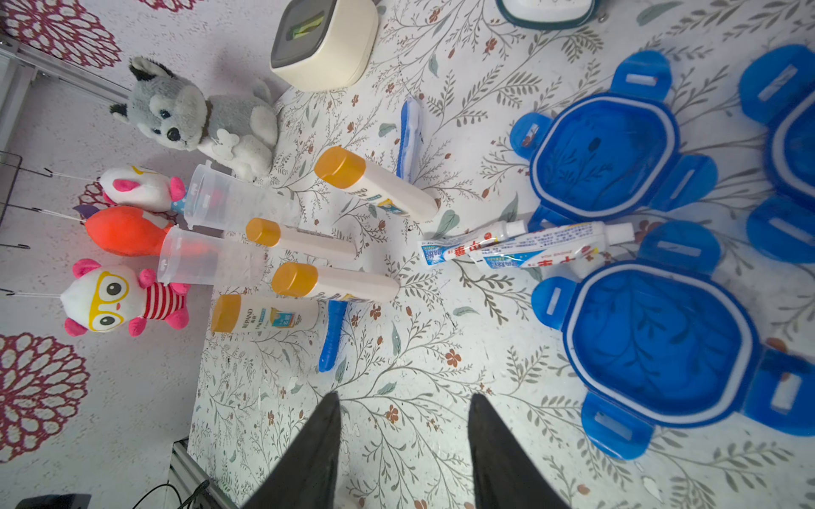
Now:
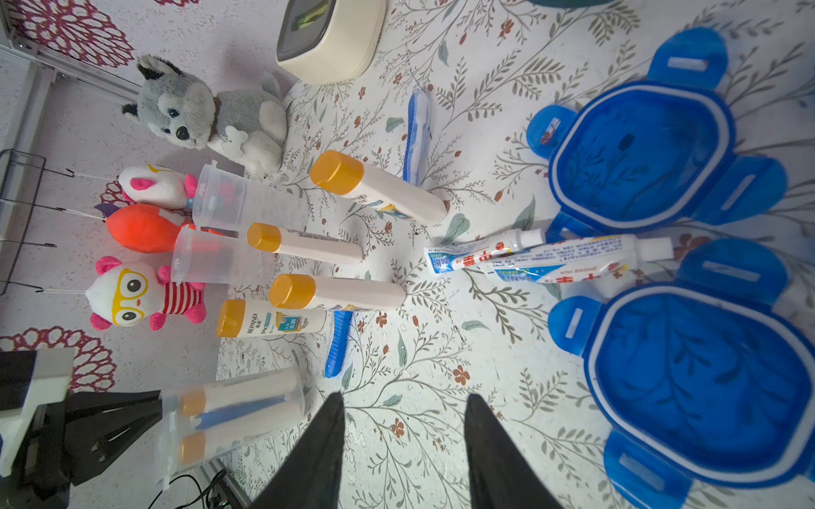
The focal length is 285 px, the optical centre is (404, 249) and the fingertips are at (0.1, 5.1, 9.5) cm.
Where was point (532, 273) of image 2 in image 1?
[516, 259]
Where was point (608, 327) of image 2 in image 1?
[583, 303]
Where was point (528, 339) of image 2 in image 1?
[513, 319]
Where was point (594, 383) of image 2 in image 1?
[572, 352]
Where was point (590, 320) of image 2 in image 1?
[567, 298]
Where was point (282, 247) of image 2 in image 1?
[281, 241]
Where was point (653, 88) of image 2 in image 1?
[616, 99]
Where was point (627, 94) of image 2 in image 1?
[594, 104]
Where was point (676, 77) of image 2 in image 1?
[633, 90]
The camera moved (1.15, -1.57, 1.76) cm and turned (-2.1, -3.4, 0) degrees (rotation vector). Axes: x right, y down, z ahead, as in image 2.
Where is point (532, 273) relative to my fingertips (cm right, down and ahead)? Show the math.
In image 1: (516, 259)
Lens distortion: small
With the camera's turn undone = (516, 259) rotated by (2.1, 3.4, 0) degrees = (536, 249)
Shift in y = 249 − 273 = -24 px
Pixels from centre = 249 − 249 = 0 px
Depth = (focal length × move down − pixels from centre × move ahead) / shift = (285 × (-1.57) − 0 × 1.76) / (-24) = (-447.45 − 0) / (-24) = -447.45 / (-24) = 18.6 cm
Right of the camera = (x − centre x) × depth / focal length = (532 − 404) × 18.6 / 285 = 8.4 cm
Down from the camera = (y − centre y) × depth / focal length = (273 − 249) × 18.6 / 285 = 1.6 cm
From the fingertips = (right, down, depth) − fingertips = (8.4, 1.6, 18.6) − (0.1, 5.1, 9.5) = (8.3, -3.5, 9.1) cm
Between the fingers? no
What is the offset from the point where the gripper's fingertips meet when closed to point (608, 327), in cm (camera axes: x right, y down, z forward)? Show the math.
In image 1: (583, 303)
Lens distortion: small
With the camera's turn undone = (583, 303) rotated by (2.1, 3.4, 0) degrees = (606, 294)
Shift in y = 294 − 327 = -33 px
Pixels from centre = 294 − 249 = 45 px
Depth = (focal length × move down − pixels from centre × move ahead) / shift = (285 × (-1.57) − 45 × 1.76) / (-33) = (-447.45 − 79.2) / (-33) = -526.65 / (-33) = 16.0 cm
Right of the camera ≈ 11.6 cm
Down from the camera ≈ 4.1 cm
From the fingertips = (right, down, depth) − fingertips = (11.6, 4.1, 16.0) − (0.1, 5.1, 9.5) = (11.5, -1.0, 6.5) cm
Between the fingers? no
